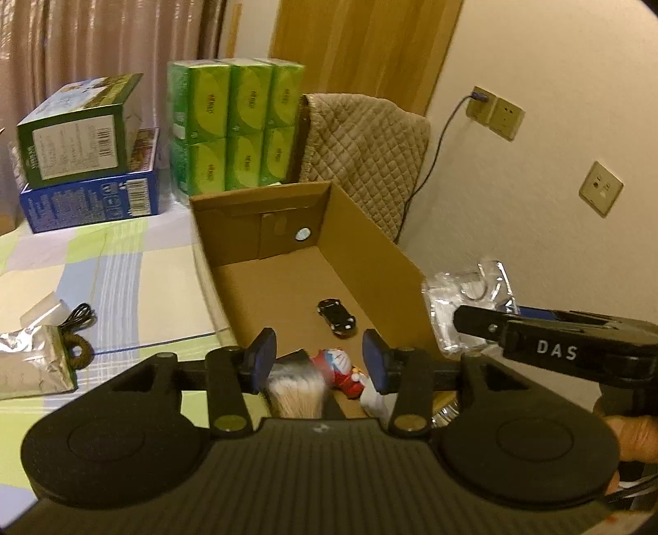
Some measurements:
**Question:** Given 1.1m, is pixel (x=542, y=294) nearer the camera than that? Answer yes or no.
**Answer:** Yes.

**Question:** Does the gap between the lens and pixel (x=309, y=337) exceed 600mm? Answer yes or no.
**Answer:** No.

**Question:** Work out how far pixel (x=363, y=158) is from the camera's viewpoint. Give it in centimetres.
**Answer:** Pixel (x=363, y=158) sits about 78.0cm away.

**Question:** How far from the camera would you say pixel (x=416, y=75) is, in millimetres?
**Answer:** It's 718mm away.

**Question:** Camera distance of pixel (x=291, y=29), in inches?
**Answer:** Estimated at 20.5in.

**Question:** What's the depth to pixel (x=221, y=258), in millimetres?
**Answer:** The camera is 441mm from pixel (x=221, y=258).

